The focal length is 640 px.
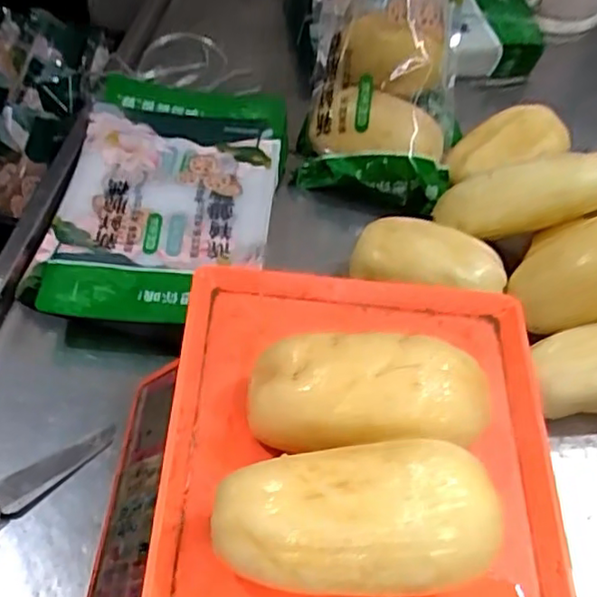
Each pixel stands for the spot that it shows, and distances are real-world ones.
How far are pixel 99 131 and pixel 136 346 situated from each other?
0.884 feet

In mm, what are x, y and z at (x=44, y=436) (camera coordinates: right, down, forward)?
(-214, 115, 500)

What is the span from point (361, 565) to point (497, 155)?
0.573 m

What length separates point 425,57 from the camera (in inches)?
28.71

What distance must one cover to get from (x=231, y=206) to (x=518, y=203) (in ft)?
0.897

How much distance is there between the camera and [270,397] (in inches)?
14.47

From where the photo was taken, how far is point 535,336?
0.616 meters

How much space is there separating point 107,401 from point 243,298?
0.529 ft

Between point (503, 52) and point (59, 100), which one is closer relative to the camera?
point (59, 100)

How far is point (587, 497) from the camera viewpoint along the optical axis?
1.775 ft

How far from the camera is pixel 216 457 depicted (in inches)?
15.48

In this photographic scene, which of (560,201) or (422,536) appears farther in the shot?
(560,201)

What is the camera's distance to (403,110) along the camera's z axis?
735 mm

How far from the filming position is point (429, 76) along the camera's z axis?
0.745 meters

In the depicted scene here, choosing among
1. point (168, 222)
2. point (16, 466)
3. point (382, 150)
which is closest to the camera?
point (16, 466)

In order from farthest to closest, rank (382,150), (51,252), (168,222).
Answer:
1. (382,150)
2. (168,222)
3. (51,252)

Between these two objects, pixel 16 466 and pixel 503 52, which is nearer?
pixel 16 466

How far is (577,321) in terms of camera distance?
0.607 meters

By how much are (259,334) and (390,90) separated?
0.381 metres

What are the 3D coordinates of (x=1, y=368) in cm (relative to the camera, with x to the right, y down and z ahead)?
(-27.4, 6.3, 55.3)

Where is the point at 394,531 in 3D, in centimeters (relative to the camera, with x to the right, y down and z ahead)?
(4.5, 10.9, 29.1)

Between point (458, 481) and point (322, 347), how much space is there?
0.111m

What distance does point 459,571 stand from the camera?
0.981ft
